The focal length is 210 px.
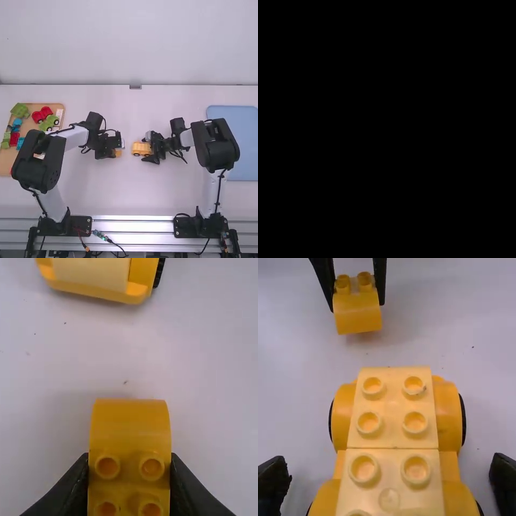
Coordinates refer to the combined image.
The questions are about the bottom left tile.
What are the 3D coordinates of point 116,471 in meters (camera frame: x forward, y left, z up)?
(0.078, 0.005, -0.031)

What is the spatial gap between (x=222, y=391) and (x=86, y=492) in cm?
8.6

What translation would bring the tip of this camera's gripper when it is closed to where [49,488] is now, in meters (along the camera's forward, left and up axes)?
(0.014, 0.041, -0.018)

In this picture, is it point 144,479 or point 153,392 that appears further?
point 153,392

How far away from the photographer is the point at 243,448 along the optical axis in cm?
11.5

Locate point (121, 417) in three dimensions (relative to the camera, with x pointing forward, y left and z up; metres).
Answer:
(0.086, 0.003, -0.012)

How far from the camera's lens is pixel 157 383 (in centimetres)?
11.5

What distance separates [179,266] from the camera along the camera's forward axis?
0.397ft

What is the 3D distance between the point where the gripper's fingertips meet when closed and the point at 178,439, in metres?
0.034

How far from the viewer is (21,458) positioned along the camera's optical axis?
108mm

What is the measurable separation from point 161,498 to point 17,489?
3.01 inches

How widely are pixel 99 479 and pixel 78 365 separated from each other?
60mm

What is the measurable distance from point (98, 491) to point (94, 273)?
0.294ft

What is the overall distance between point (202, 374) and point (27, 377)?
96mm

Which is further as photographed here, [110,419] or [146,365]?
[146,365]

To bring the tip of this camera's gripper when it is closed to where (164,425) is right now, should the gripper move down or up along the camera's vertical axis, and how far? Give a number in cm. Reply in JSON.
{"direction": "up", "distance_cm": 2.0}

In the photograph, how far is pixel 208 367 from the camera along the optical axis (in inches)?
4.62

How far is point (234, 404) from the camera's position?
117 mm

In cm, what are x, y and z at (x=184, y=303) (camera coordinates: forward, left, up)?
(11.9, -3.2, 4.7)

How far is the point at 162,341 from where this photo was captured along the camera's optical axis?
0.117 meters

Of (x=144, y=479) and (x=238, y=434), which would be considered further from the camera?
(x=238, y=434)

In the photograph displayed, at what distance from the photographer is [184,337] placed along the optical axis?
118mm

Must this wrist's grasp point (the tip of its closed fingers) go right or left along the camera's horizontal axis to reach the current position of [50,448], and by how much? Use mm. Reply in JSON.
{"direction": "left", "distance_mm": 40}

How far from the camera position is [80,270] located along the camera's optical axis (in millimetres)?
90
